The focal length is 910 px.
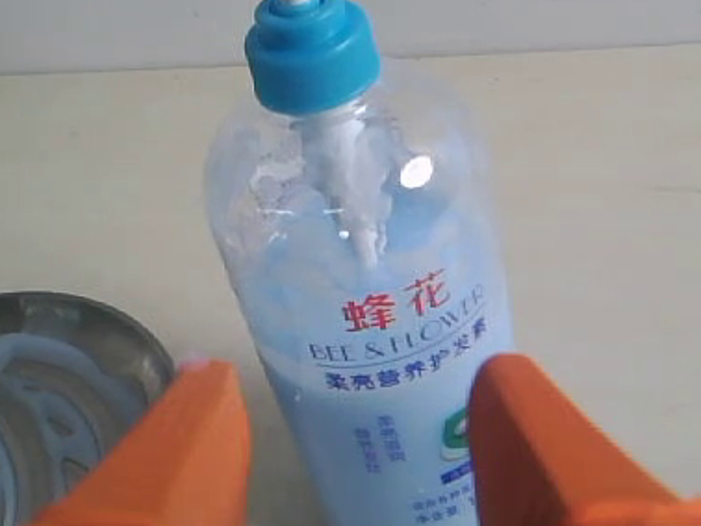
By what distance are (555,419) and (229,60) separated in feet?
1.905

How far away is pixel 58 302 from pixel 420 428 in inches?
9.86

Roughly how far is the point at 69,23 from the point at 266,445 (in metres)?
0.387

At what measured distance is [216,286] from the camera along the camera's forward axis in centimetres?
48.5

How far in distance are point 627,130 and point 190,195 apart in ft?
0.843

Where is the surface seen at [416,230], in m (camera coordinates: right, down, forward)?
(0.018, -0.009, 0.247)

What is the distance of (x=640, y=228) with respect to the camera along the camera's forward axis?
0.453 meters

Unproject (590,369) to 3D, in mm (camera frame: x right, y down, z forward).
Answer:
(103, 45, 400)

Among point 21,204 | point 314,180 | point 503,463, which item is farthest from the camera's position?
point 21,204

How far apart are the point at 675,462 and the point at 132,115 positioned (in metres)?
0.421

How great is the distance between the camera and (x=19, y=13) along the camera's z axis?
0.653 m

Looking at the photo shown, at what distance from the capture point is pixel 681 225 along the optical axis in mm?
449

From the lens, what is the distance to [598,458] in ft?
0.285

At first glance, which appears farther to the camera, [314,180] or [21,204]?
[21,204]

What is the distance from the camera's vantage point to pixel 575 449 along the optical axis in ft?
0.291

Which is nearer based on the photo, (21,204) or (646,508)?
(646,508)

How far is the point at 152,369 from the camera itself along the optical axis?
435 millimetres

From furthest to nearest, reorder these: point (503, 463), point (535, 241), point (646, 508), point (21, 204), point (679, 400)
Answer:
point (21, 204)
point (535, 241)
point (679, 400)
point (503, 463)
point (646, 508)

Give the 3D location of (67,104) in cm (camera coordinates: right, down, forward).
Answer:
(-20.4, -11.4, 65.3)

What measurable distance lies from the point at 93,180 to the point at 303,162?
1.201 ft

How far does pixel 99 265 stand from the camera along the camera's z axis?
20.37 inches

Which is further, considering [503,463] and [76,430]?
[76,430]

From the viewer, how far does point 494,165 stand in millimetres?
511
